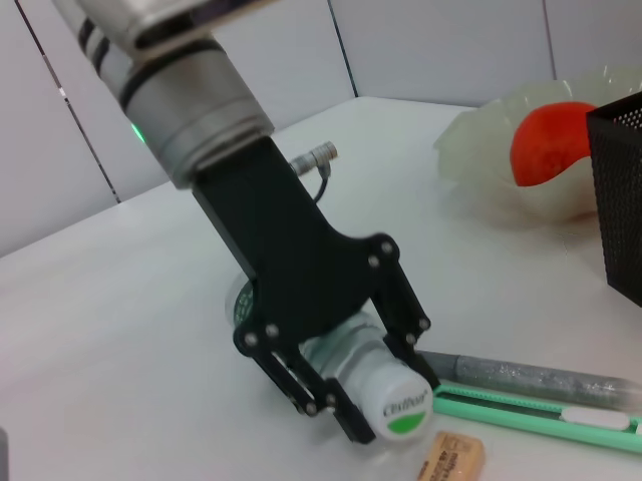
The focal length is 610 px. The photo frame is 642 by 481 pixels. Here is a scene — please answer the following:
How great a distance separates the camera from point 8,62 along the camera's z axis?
759 millimetres

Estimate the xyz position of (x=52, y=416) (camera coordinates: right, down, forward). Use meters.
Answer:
(-0.192, 0.122, 0.429)

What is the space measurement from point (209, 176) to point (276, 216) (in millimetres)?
33

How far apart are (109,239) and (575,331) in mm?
558

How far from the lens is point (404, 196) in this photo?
575 mm

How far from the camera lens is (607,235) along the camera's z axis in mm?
347

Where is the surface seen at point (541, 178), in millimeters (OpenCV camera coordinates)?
(150, -44, 429)

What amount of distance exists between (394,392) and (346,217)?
324mm

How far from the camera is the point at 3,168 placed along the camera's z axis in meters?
0.79

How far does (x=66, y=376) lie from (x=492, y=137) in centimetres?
40.3

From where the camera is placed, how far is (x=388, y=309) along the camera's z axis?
286 millimetres

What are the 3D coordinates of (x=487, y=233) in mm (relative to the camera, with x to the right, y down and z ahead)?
(122, -6, 466)

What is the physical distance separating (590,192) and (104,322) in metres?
0.41

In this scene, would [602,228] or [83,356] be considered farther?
[83,356]

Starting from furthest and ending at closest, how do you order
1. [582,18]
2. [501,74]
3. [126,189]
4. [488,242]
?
[126,189], [501,74], [582,18], [488,242]

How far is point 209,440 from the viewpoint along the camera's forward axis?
1.164 feet

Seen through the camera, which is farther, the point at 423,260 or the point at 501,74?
the point at 501,74

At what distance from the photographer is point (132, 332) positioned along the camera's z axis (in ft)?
1.65

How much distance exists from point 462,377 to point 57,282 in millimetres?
492

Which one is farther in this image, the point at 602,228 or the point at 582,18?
the point at 582,18

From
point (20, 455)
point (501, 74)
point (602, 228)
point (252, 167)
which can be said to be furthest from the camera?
point (501, 74)

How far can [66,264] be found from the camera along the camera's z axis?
698 millimetres

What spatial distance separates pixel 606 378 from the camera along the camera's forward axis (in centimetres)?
29.1
